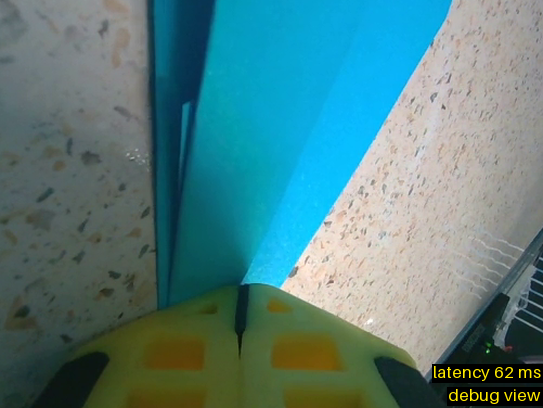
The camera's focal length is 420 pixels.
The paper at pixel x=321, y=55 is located 0.056 m from the end effector's fingertips.
